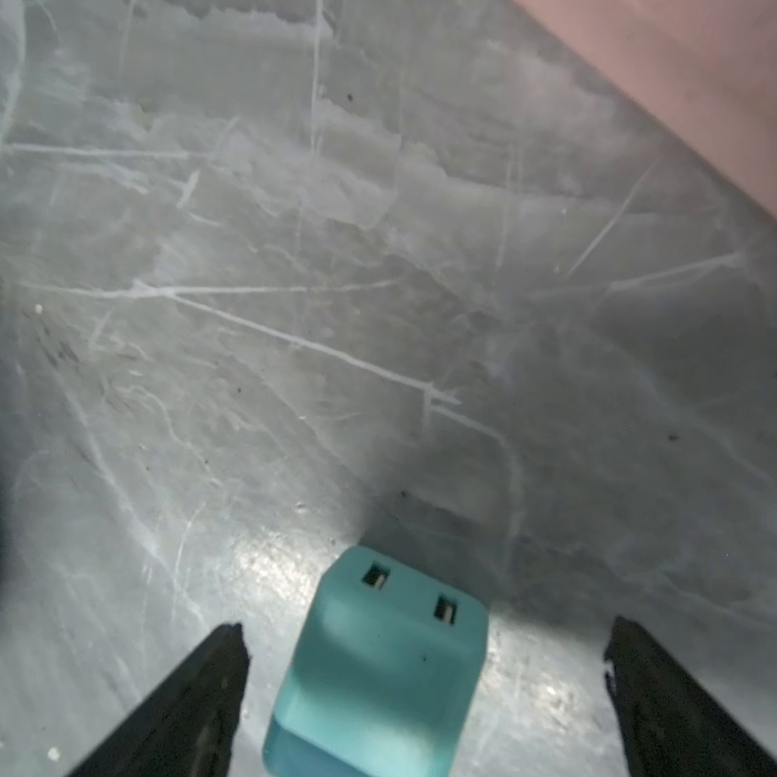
distance, fingertips to the plug at (380, 690)	1 centimetre
